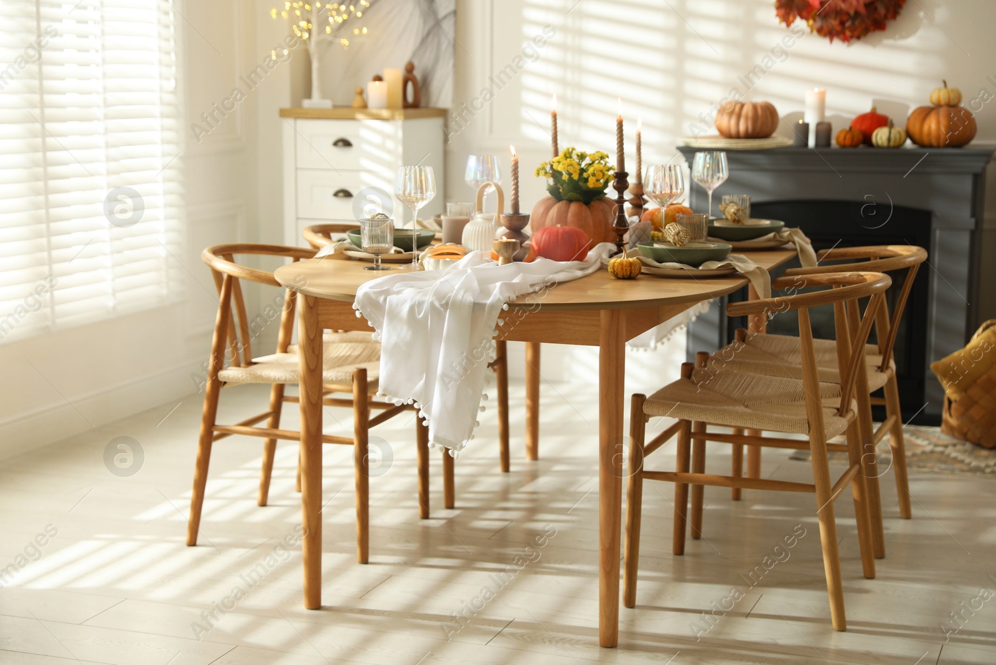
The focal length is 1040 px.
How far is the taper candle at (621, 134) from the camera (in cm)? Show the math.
Endpoints: (620, 96), (620, 172)
Actual size ~ 19.3 cm
Size in pixels = 172 - 96 = 76 px
Distance from the camera = focal length * actual size / size in pixels = 1040 * 19.3 / 76 = 264.1 cm
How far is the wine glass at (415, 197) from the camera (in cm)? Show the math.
Endpoints: (415, 165), (415, 269)
Actual size ~ 27.1 cm
Size in pixels = 269 - 165 = 104 px
Distance from the camera = focal length * actual size / size in pixels = 1040 * 27.1 / 104 = 271.0 cm
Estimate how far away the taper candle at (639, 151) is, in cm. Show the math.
Endpoints: (638, 118), (638, 183)
Actual size ~ 19.5 cm
Size in pixels = 183 - 118 = 65 px
Distance from the camera = focal length * actual size / size in pixels = 1040 * 19.5 / 65 = 312.0 cm
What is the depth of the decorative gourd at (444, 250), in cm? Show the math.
Endpoints: (422, 253), (467, 252)
Actual size ~ 11.2 cm
Size in pixels = sqrt((467 - 422)**2 + (253 - 252)**2) = 45 px
Distance from the camera = focal length * actual size / size in pixels = 1040 * 11.2 / 45 = 258.8 cm
